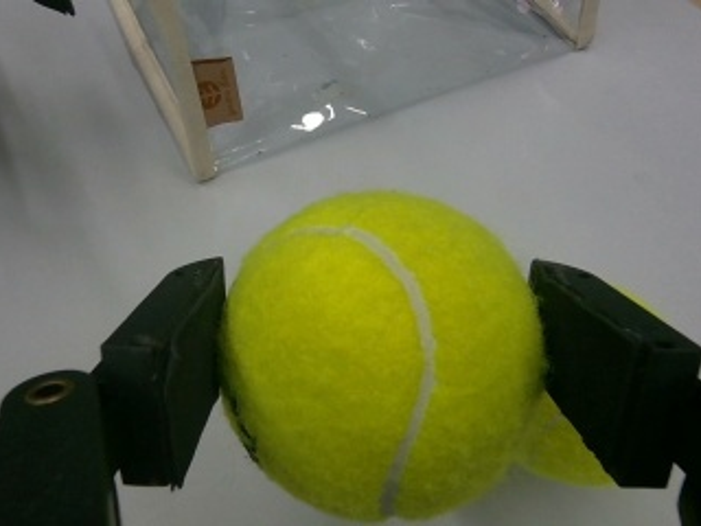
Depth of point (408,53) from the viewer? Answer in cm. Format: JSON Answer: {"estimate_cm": 28.8}
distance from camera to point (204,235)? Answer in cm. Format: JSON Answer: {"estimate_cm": 22.2}
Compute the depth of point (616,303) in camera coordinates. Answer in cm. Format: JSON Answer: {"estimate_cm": 7.9}
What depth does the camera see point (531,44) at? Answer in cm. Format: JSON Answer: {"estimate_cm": 29.5}
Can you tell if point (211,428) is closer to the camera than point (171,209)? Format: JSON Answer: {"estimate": true}
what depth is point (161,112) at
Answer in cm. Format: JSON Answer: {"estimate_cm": 25.8}
